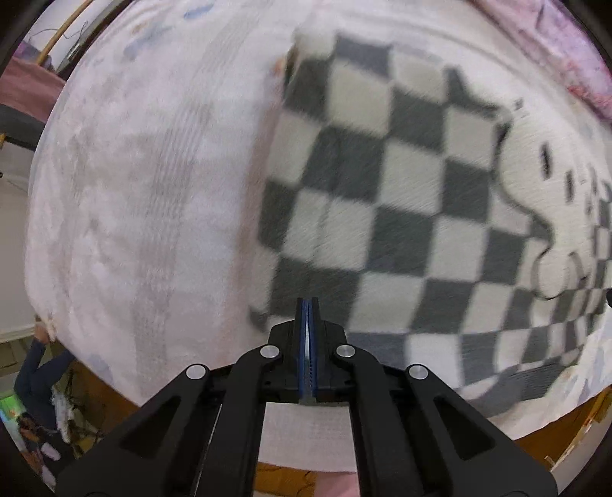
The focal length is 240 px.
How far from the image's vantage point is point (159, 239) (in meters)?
0.19

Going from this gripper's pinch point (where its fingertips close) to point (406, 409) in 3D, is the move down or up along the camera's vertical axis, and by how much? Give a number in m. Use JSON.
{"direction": "down", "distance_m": 0.020}

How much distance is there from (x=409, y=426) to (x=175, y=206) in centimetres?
22.1

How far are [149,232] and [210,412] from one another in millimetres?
188

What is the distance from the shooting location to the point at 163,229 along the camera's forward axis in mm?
187

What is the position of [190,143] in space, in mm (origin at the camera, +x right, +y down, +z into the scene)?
(-106, -95, 180)

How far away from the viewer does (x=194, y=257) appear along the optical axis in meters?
0.19

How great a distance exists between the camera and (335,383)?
0.223 ft

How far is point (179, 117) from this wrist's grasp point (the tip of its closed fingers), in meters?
0.21

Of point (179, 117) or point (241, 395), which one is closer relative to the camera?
point (241, 395)

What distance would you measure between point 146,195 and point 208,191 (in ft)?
0.25

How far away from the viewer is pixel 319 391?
6.7 cm

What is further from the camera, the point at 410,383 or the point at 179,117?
the point at 179,117

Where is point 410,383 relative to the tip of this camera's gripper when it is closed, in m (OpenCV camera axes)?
(0.034, 0.010, -0.068)

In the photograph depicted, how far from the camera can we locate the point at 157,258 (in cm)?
18.9

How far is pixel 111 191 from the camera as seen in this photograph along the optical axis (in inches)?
7.35

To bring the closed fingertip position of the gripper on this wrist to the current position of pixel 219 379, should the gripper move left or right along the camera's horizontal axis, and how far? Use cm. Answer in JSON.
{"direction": "left", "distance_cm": 3.1}

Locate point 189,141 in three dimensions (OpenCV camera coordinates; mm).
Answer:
(-108, -97, 180)

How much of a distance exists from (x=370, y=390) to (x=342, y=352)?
0.02 metres

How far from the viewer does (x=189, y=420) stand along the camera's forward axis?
0.05 meters

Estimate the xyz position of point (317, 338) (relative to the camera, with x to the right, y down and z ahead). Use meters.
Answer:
(0.004, 0.037, 0.090)

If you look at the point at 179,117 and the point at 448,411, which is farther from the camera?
the point at 179,117

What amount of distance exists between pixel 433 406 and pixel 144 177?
0.889 ft

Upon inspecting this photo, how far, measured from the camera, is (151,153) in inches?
7.27

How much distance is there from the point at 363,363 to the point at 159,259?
199mm
